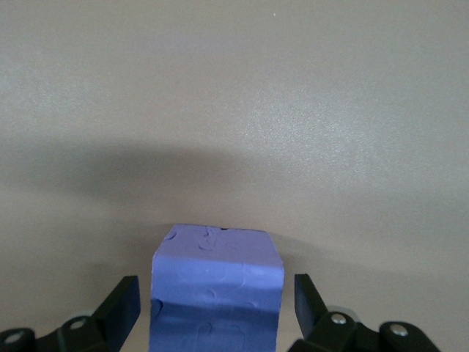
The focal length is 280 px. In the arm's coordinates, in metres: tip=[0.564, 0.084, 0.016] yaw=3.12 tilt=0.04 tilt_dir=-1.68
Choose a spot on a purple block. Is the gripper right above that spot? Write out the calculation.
Purple block: at (217, 290)
Going straight down, the gripper lands at: (217, 280)
Gap right in the picture ≈ 0.003 m
Gap up in the picture ≈ 0.014 m, ignoring height (the point only appears below the landing spot because of the viewpoint)
Picture right, in the arm's axes = (cos(yaw), sin(yaw)) = (cos(3.12), sin(3.12)) = (-1.000, 0.022)
Picture up, in the arm's axes = (-sin(yaw), cos(yaw)) = (-0.022, -1.000)
Move = gap right · picture right + gap up · picture up = 0.003 · (-1.000, 0.022) + 0.014 · (-0.022, -1.000) = (-0.003, -0.014) m
New position = tip + move = (0.564, 0.084) + (-0.003, -0.014) = (0.561, 0.070) m
Distance to move = √((-0.003)² + (-0.014)²) = 0.014 m
Lined up (within 0.02 m)? 0.014 < 0.02, so yes
